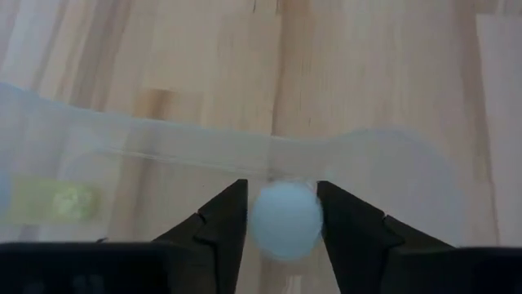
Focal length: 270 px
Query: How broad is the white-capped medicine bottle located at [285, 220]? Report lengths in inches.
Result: Approx. 1.0in
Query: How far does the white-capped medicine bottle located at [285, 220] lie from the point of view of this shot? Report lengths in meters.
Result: Approx. 0.090m
